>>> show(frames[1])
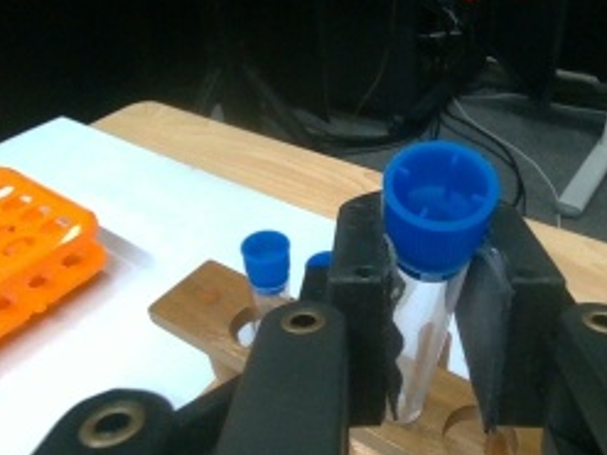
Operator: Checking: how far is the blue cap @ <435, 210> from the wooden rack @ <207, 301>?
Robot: 0.16m
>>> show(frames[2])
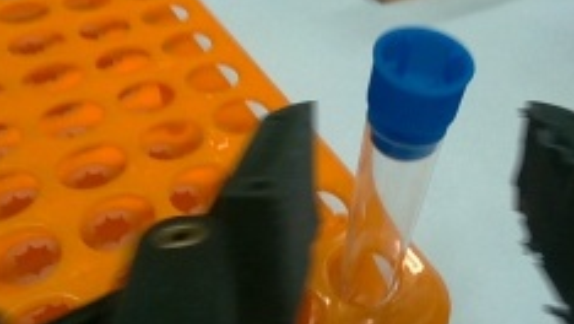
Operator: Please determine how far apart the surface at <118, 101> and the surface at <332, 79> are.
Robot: 0.12m
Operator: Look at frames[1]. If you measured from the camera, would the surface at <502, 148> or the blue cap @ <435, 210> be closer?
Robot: the blue cap @ <435, 210>
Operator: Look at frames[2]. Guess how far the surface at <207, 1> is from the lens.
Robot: 0.31m
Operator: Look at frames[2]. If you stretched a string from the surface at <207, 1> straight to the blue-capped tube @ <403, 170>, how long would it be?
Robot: 0.25m
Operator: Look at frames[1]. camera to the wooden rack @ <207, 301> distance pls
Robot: 0.22m
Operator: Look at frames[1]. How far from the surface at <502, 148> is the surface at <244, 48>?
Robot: 0.84m
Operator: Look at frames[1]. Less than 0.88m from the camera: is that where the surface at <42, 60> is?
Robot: no
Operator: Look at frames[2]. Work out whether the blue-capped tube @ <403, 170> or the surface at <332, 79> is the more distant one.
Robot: the surface at <332, 79>
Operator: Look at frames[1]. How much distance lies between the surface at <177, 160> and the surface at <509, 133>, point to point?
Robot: 1.41m
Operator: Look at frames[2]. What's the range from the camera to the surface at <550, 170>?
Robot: 0.08m
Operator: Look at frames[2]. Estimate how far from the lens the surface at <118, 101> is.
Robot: 0.18m
